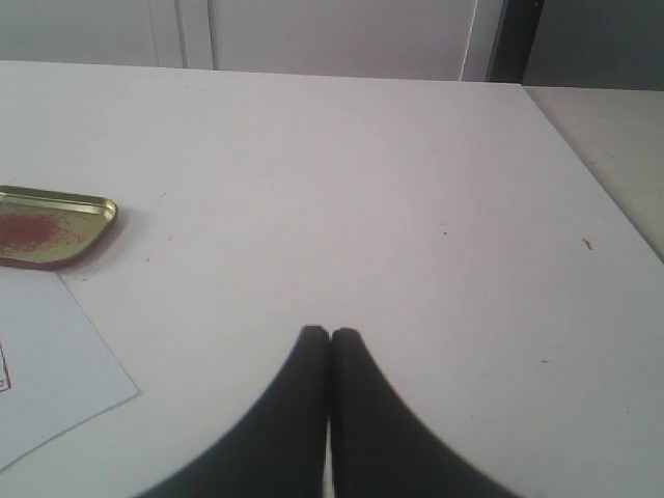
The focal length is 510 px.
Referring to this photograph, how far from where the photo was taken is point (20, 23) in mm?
792

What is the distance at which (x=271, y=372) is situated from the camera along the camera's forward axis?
1.005 ft

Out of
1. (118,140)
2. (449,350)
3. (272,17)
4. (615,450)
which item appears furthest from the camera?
(272,17)

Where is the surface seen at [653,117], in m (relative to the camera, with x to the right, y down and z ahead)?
(0.387, -0.130, 0.620)

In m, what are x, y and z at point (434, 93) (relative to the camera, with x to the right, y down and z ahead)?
(0.133, -0.169, 0.659)

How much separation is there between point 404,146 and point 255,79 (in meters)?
0.258

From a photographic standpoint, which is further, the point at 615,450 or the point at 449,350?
the point at 449,350

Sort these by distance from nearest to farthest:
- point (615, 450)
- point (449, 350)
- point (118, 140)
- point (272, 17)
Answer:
point (615, 450) < point (449, 350) < point (118, 140) < point (272, 17)

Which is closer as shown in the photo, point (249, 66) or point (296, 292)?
point (296, 292)

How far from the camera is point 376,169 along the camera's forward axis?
0.500 meters

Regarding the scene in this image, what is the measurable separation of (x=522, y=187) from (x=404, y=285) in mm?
186

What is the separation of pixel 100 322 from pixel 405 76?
2.025ft

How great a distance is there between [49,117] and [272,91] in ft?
0.841

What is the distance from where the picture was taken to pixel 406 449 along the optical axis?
66 mm

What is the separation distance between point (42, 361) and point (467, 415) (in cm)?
25.1

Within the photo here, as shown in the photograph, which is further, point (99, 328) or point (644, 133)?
point (644, 133)

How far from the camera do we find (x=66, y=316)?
13.37 inches

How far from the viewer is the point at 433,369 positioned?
1.014 feet

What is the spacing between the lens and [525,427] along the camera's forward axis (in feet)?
0.917

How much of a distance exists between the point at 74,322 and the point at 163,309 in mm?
55

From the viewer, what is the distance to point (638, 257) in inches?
15.68

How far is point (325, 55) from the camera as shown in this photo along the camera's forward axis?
793 millimetres

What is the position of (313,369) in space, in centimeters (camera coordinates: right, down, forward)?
(-0.3, 2.5, 9.0)
